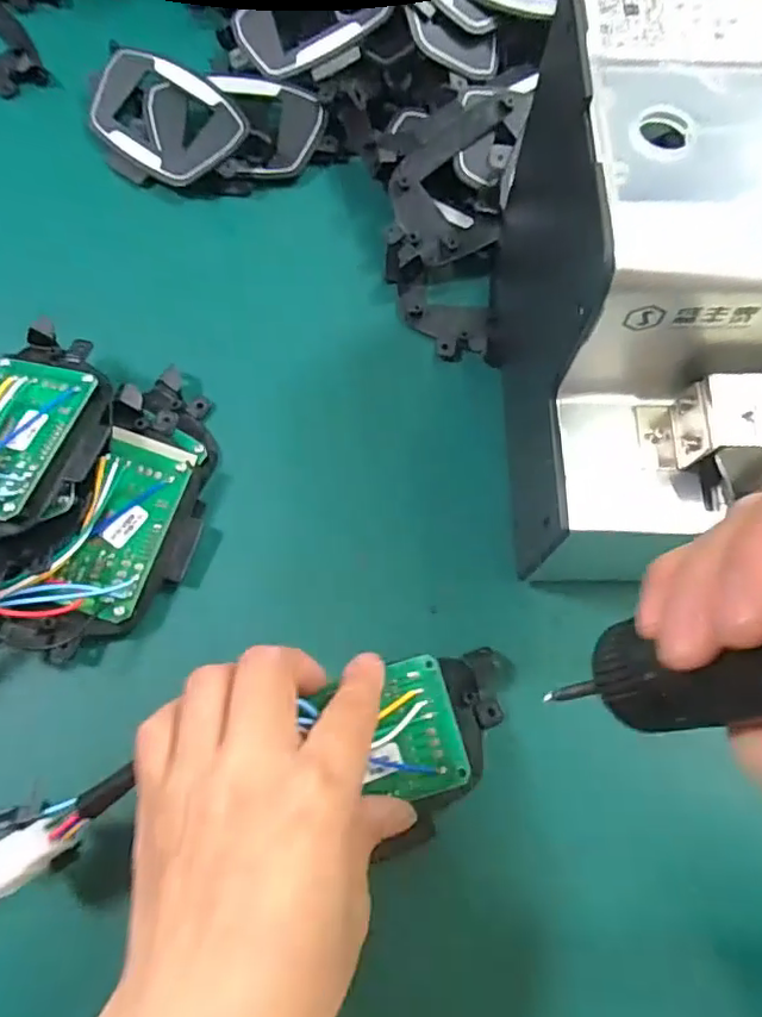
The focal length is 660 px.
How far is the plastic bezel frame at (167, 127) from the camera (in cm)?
37.4
